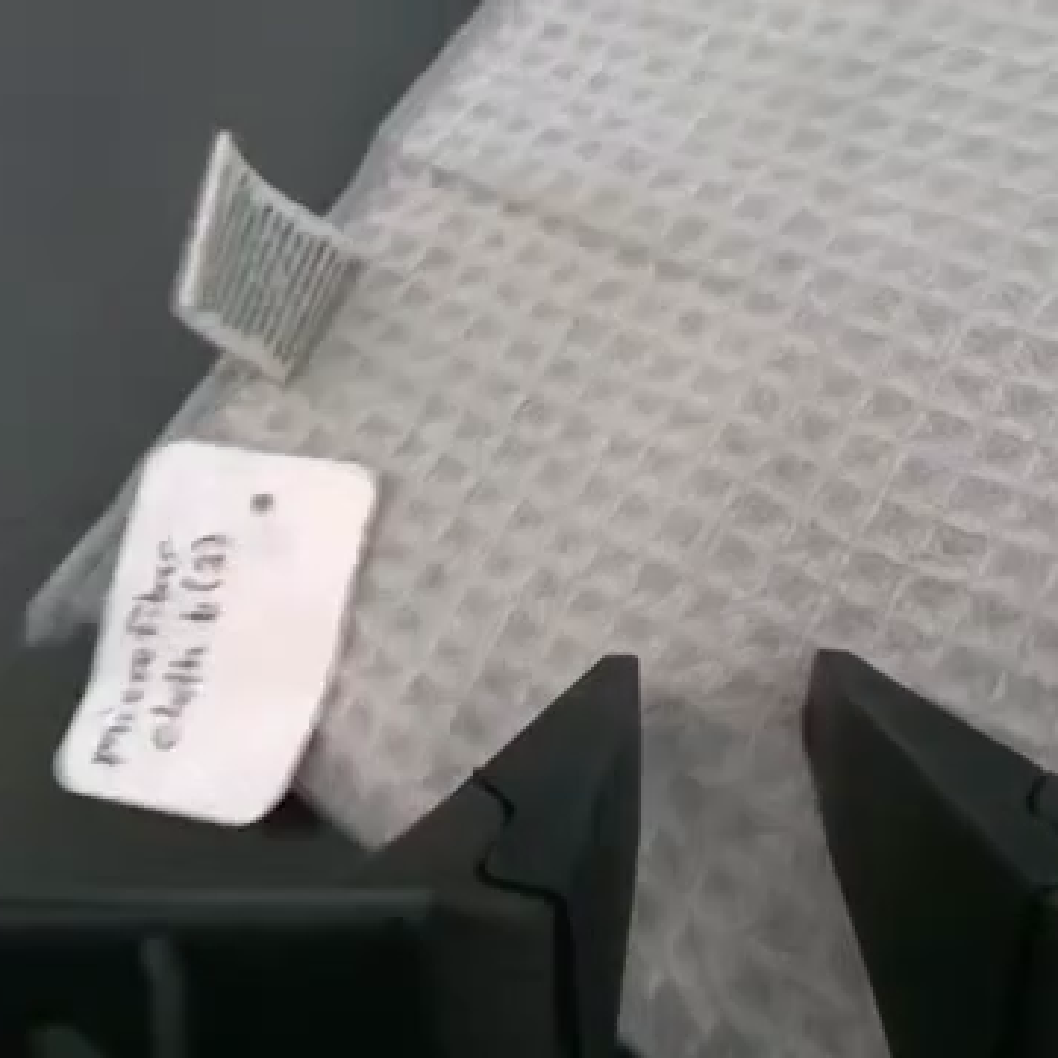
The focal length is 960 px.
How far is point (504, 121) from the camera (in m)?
0.145
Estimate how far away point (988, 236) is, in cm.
12.1
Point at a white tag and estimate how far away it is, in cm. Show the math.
Location: (248, 524)
Endpoints: (165, 813), (272, 455)
Size in the image = √((272 − 165)² + (813 − 455)²) = 374 px
True size ≈ 4.9 cm
Depth = focal length × true size ÷ size in the image = 960 × 4.9 ÷ 374 = 12.6 cm
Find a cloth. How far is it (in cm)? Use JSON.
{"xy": [974, 339], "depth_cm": 11.6}
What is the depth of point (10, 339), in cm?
15.1
